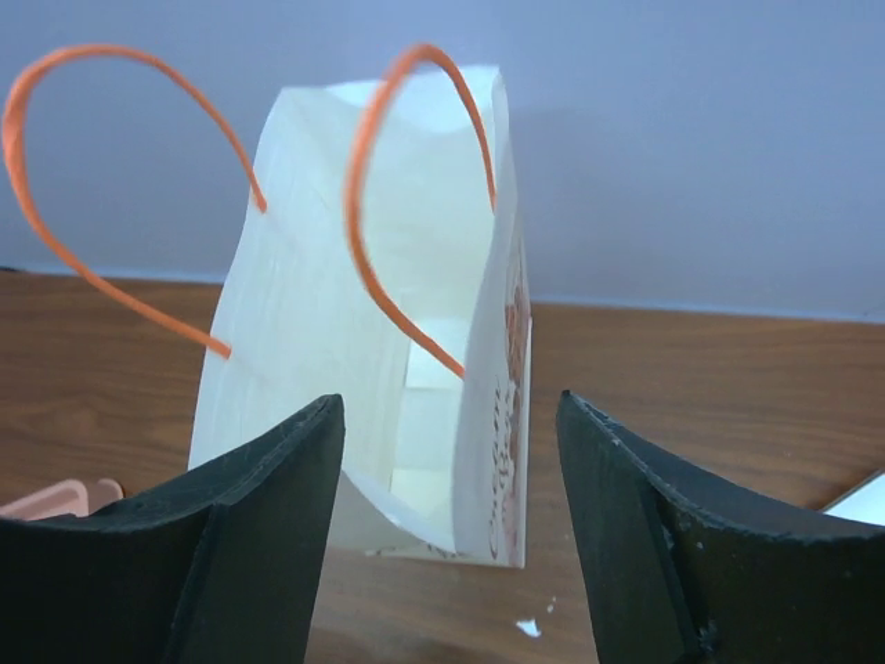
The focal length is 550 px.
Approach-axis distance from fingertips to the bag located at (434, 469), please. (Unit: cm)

12.6 cm.

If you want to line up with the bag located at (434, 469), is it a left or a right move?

Left.

